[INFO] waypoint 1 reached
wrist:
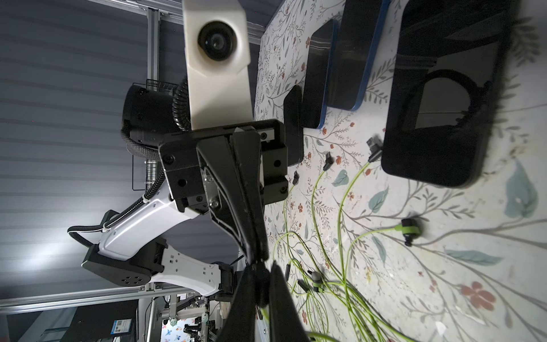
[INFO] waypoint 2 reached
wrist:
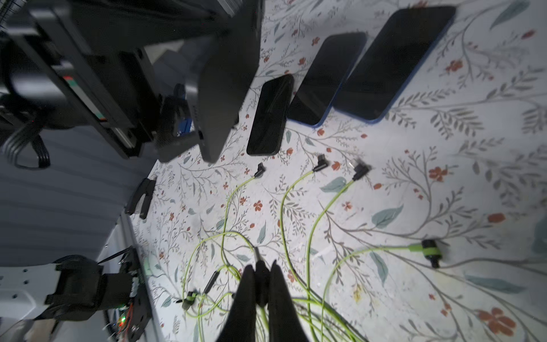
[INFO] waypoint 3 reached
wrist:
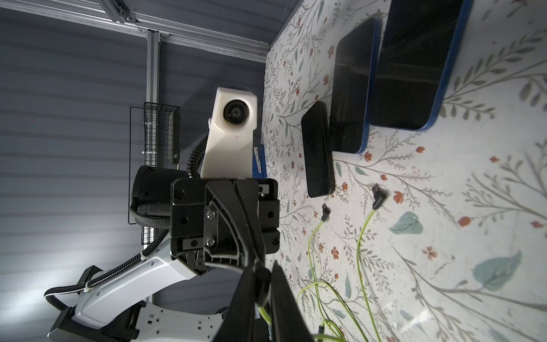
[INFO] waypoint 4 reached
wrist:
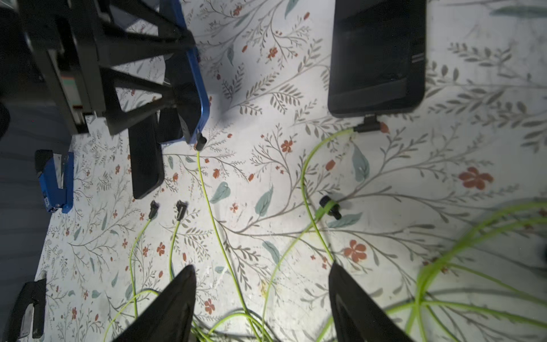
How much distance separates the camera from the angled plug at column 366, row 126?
15.9cm.

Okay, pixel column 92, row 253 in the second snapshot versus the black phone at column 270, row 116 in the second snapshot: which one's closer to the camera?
The black phone at column 270, row 116 in the second snapshot.

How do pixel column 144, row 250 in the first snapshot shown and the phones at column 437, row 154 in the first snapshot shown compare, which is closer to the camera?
The phones at column 437, row 154 in the first snapshot shown.

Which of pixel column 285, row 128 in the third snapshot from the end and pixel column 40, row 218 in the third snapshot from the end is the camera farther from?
Pixel column 40, row 218 in the third snapshot from the end.

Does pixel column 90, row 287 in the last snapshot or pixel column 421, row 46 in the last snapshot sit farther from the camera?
Pixel column 90, row 287 in the last snapshot.

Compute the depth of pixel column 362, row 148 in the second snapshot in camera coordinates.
23.2cm.

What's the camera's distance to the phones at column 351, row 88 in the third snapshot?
24.8cm.

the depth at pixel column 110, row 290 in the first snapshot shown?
75.4cm.

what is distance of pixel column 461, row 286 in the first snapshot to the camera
13.2cm.

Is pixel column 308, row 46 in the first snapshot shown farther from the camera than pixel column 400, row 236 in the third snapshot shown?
Yes.

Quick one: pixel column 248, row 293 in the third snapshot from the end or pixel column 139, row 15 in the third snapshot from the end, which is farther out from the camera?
Pixel column 139, row 15 in the third snapshot from the end.

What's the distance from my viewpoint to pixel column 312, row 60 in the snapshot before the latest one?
36.1cm.

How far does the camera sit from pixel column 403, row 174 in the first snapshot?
17.1cm.

